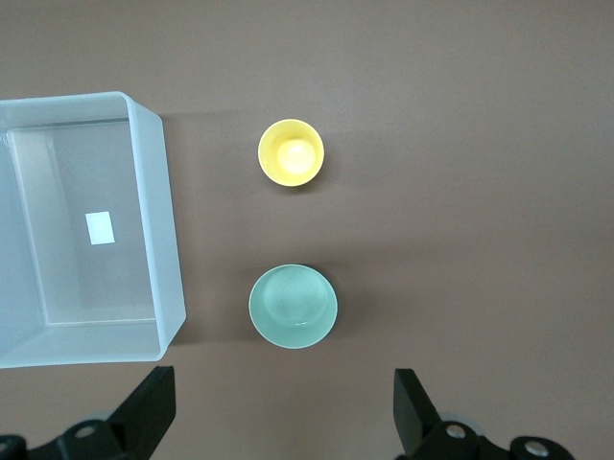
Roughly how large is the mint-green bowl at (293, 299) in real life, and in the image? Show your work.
Real span ≈ 12.2 cm
Opposite edges: (249, 306), (337, 306)
Apparent span = 337 - 249 = 88 px
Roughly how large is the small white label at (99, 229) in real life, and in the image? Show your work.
Real span ≈ 4.4 cm
Opposite edges: (97, 212), (102, 242)
Apparent span = √((102 - 97)² + (242 - 212)²) = 30 px
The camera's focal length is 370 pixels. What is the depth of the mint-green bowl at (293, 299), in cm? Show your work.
Depth = focal length · real span / apparent span = 370 · 12.2 / 88 = 51.3 cm
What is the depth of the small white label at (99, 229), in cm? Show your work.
Depth = focal length · real span / apparent span = 370 · 4.4 / 30 = 54.3 cm
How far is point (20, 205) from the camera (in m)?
0.53
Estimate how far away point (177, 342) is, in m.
0.57
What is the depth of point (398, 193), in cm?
51.8
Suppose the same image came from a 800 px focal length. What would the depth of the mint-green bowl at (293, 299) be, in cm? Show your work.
Depth = focal length · real span / apparent span = 800 · 12.2 / 88 = 110.9 cm
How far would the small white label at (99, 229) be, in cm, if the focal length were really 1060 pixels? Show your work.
Depth = focal length · real span / apparent span = 1060 · 4.4 / 30 = 155.5 cm
